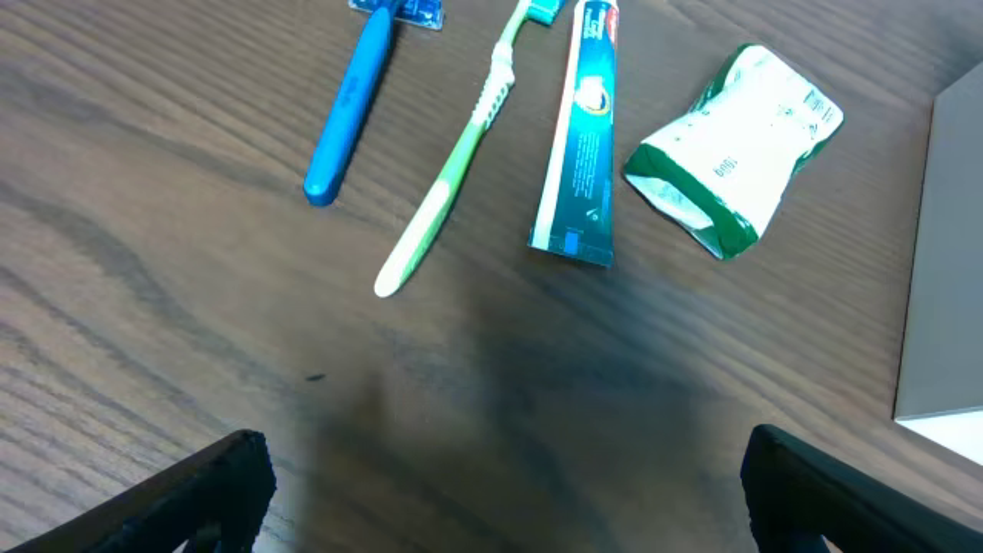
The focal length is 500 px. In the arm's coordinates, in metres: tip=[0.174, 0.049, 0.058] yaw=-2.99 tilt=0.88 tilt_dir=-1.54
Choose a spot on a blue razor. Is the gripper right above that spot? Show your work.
Blue razor: pixel (349, 115)
Where the gripper would land: (458, 471)
Error right in the image ≈ -0.048 m
Error up in the image ≈ 0.129 m
Image right, in the arm's axes = (cos(yaw), sin(yaw)) = (cos(-2.99), sin(-2.99)) = (-0.989, -0.151)
Image up, in the arm's axes = (-sin(yaw), cos(yaw)) = (0.151, -0.989)
Move = error right × image right + error up × image up = -0.048 × (-0.989, -0.151) + 0.129 × (0.151, -0.989) = (0.067, -0.120) m
New position = tip + move = (0.174, 0.049) + (0.067, -0.120) = (0.241, -0.071) m
Distance to move = √(0.067² + (-0.120)²) = 0.137 m
Lined up (within 0.02 m)? 0.137 ≥ 0.02, so no
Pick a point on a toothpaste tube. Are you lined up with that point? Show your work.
Toothpaste tube: pixel (572, 229)
Where the gripper would land: (458, 471)
Error right in the image ≈ 0.040 m
Error up in the image ≈ 0.087 m
Image right, in the arm's axes = (cos(yaw), sin(yaw)) = (cos(-2.99), sin(-2.99)) = (-0.989, -0.151)
Image up, in the arm's axes = (-sin(yaw), cos(yaw)) = (0.151, -0.989)
Move = error right × image right + error up × image up = 0.040 × (-0.989, -0.151) + 0.087 × (0.151, -0.989) = (-0.026, -0.092) m
New position = tip + move = (0.174, 0.049) + (-0.026, -0.092) = (0.148, -0.043) m
Distance to move = √((-0.026)² + (-0.092)²) = 0.096 m
Lined up (within 0.02 m)? 0.096 ≥ 0.02, so no
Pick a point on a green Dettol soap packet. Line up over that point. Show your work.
Green Dettol soap packet: pixel (711, 168)
Where the gripper would land: (458, 471)
Error right in the image ≈ 0.087 m
Error up in the image ≈ 0.104 m
Image right, in the arm's axes = (cos(yaw), sin(yaw)) = (cos(-2.99), sin(-2.99)) = (-0.989, -0.151)
Image up, in the arm's axes = (-sin(yaw), cos(yaw)) = (0.151, -0.989)
Move = error right × image right + error up × image up = 0.087 × (-0.989, -0.151) + 0.104 × (0.151, -0.989) = (-0.070, -0.116) m
New position = tip + move = (0.174, 0.049) + (-0.070, -0.116) = (0.104, -0.067) m
Distance to move = √((-0.070)² + (-0.116)²) = 0.135 m
Lined up before the move (within 0.02 m)? 0.135 ≥ 0.02, so no
